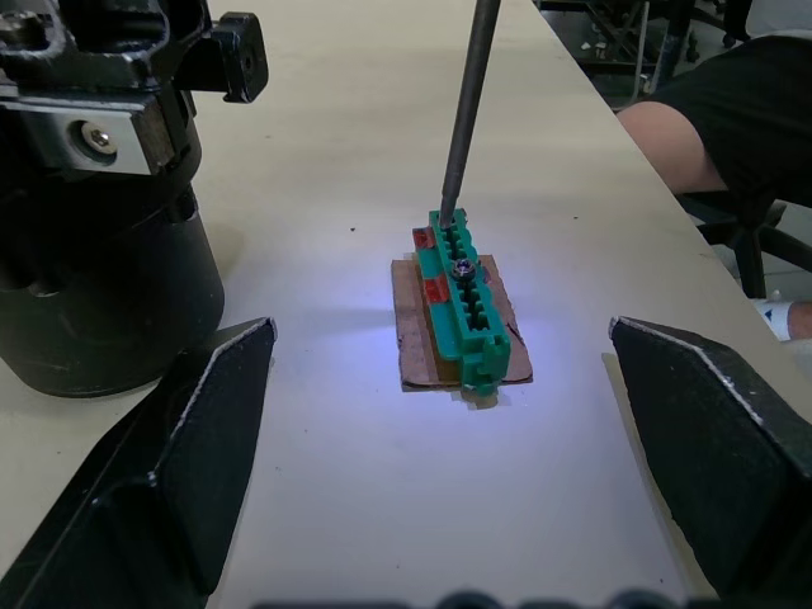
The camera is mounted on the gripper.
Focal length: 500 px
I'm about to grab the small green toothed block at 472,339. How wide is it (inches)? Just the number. 0.5
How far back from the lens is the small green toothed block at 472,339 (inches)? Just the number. 3.8
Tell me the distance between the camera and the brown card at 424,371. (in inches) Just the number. 4.2
